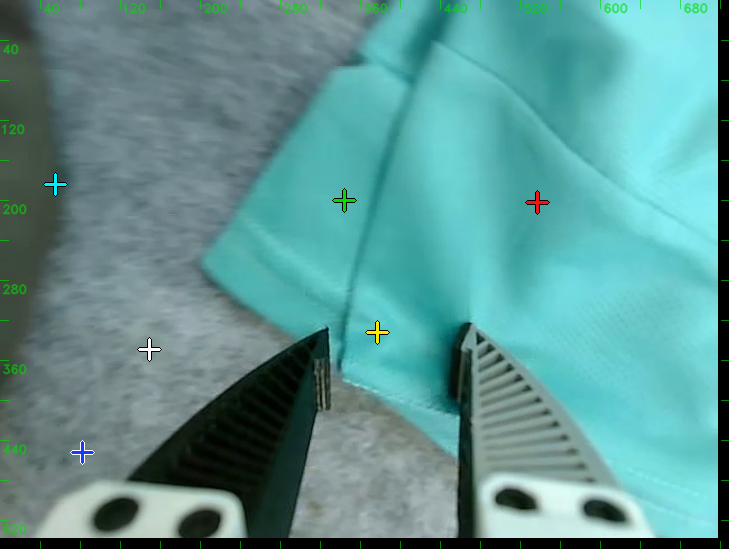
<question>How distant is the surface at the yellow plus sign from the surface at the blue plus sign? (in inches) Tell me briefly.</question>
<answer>~3.3 inches</answer>
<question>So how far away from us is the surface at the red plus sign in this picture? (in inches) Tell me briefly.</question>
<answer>Somewhere near 4.7 inches.</answer>
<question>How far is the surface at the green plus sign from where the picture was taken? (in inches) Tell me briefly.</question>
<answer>4.6 inches or so.</answer>
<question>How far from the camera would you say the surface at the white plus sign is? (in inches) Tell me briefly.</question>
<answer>It's 5.0 inches away.</answer>
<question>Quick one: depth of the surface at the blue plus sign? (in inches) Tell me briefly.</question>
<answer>Estimated at 5.3 inches.</answer>
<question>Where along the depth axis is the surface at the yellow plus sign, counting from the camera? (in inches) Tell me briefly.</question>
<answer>Its depth is about 5.0 inches.</answer>
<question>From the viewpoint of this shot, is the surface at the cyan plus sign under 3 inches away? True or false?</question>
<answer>False.</answer>
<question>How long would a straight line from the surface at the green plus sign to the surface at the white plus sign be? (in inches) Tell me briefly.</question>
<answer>I'd say 2.4 inches.</answer>
